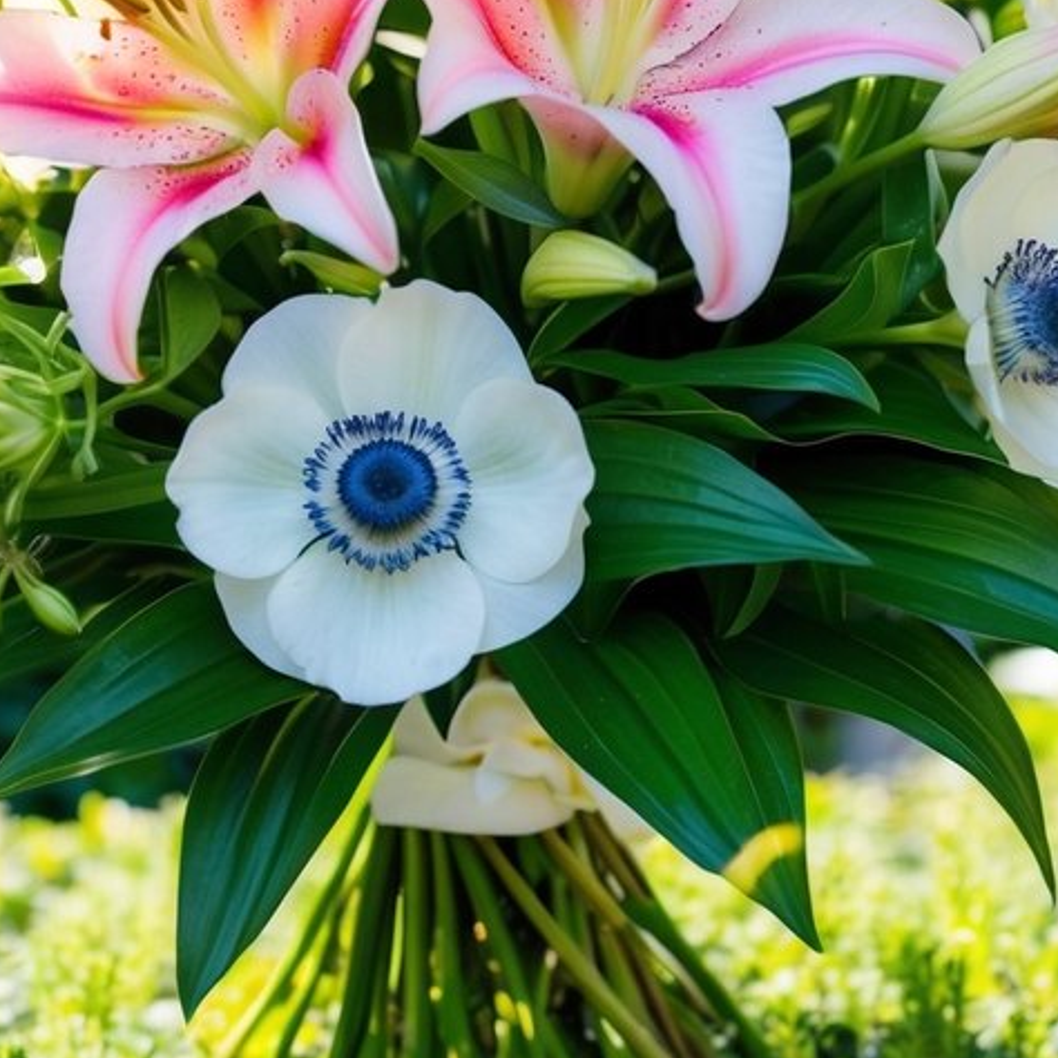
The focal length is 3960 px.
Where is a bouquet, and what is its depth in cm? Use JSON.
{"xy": [481, 289], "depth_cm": 109.1}
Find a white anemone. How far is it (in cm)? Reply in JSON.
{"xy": [385, 492], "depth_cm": 97.8}
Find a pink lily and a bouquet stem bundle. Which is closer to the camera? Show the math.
Pink lily: pixel (181, 36), depth ≈ 98.3 cm
Bouquet stem bundle: pixel (496, 1001), depth ≈ 117.1 cm
Compare the depths: 98.3 < 117.1
Answer: pink lily
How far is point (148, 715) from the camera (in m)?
0.996
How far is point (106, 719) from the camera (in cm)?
99.0
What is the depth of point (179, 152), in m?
0.983
